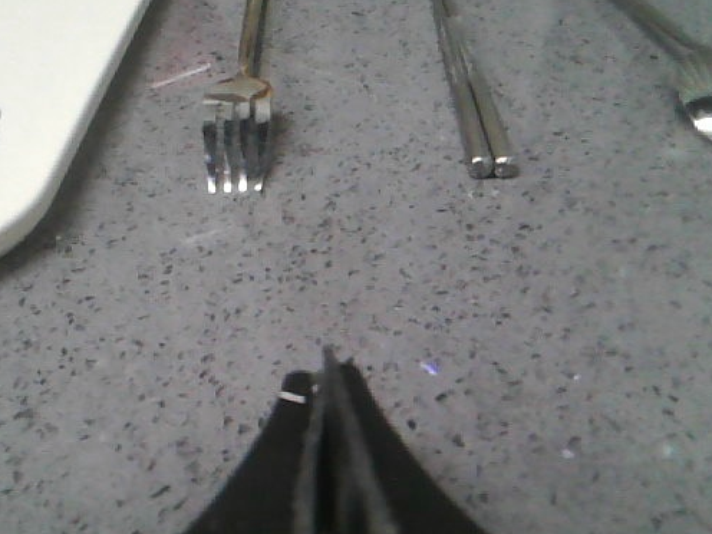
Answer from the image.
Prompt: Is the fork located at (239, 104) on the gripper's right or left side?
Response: left

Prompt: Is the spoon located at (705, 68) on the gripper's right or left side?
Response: right

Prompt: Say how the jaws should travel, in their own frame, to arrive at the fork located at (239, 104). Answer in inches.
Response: left: 1.1 in, up: 1.2 in, forward: 5.0 in

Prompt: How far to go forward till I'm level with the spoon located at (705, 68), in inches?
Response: 6.2 in

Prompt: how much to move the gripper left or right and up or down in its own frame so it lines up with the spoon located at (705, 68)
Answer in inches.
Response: right: 5.3 in, up: 1.4 in

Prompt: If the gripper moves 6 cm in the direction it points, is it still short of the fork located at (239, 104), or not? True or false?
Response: true

